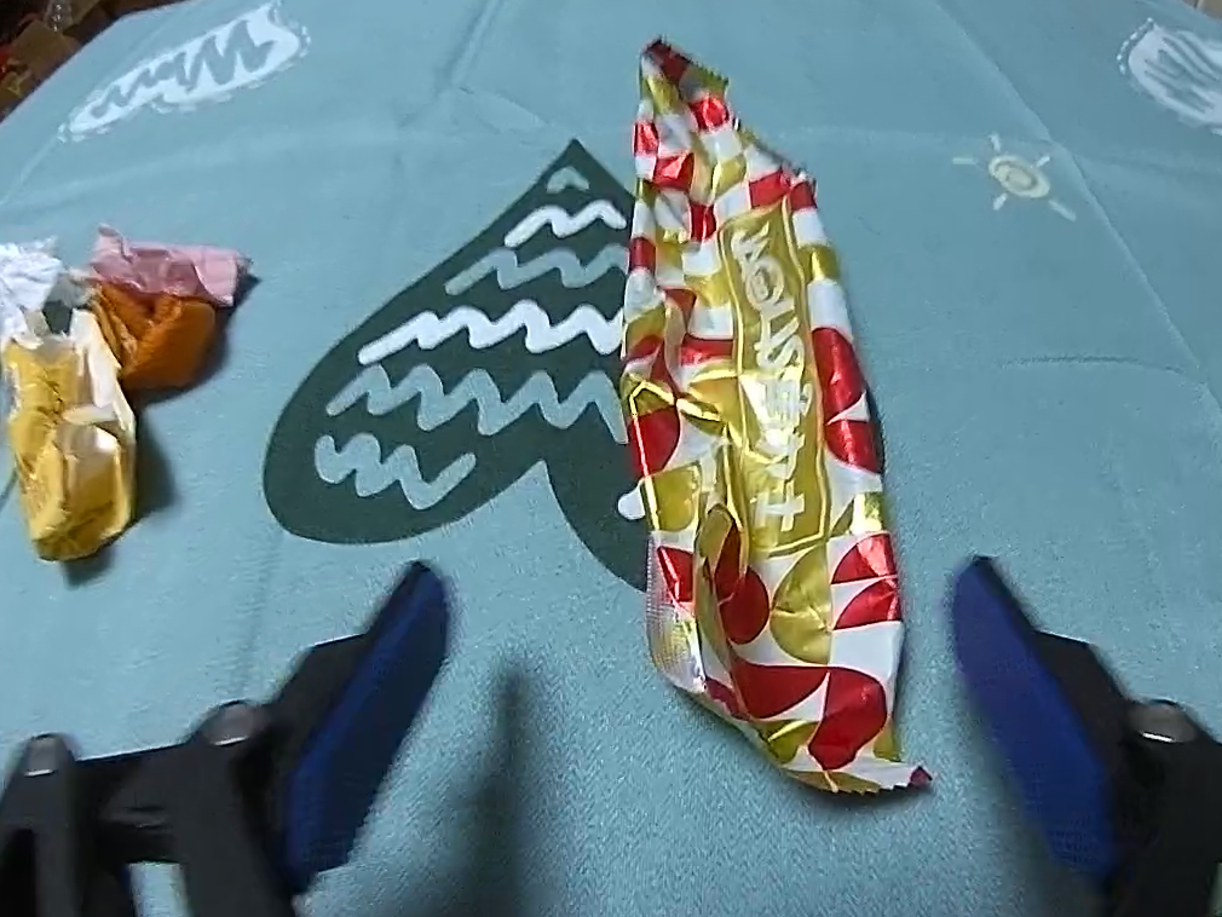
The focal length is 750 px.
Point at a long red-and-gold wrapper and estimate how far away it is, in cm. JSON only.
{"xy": [764, 432], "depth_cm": 15.8}
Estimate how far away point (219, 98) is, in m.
0.294
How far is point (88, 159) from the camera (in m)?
0.268
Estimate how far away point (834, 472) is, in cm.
14.6
